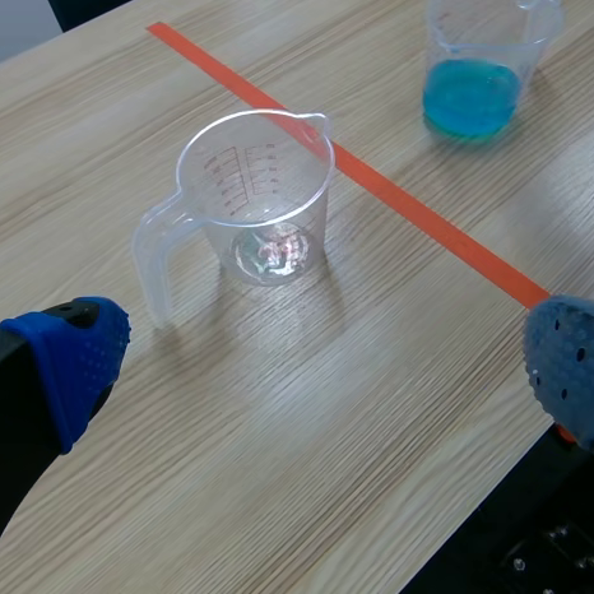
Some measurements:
How far would I have to move to get from the blue liquid @ (470,96) to the strip @ (451,237) in a straight line, in meters? Tell me briefly.
Answer: roughly 0.112 m
Report the depth value at the strip. I need it in meters. Tell me briefly.
Answer: Approximately 0.360 m.
I'm wondering whether the blue liquid is less wide than 0.05 m. Write 1 for yes and 0 for no.
Answer: 0
How far away from the viewer does the blue liquid sit, in meters? Tell me briefly.
Answer: 0.375 m from the camera.
